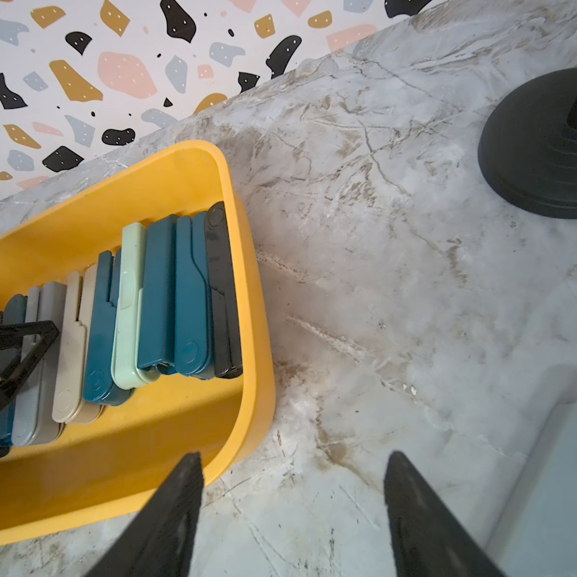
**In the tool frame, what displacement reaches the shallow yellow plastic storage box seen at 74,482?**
18.9 centimeters left; 17.4 centimeters down; 11.3 centimeters forward.

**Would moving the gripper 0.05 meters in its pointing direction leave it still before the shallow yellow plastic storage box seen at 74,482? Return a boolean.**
True

